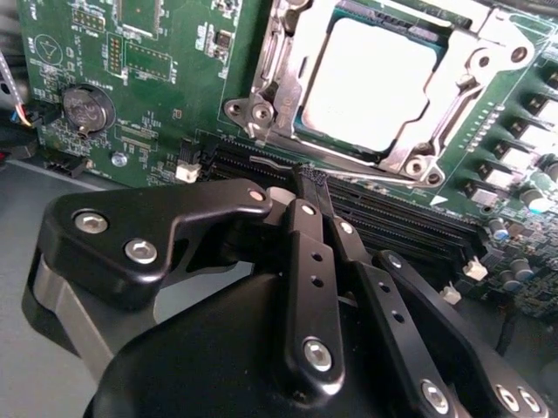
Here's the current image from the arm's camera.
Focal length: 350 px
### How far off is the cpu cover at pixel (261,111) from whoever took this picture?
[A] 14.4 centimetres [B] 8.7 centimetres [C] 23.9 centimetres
A

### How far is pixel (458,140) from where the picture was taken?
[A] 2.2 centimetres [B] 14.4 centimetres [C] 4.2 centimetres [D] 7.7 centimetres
B

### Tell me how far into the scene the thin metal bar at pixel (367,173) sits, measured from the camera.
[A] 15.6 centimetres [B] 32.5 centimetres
A

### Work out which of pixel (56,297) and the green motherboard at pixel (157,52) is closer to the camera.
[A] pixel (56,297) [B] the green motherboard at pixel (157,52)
A

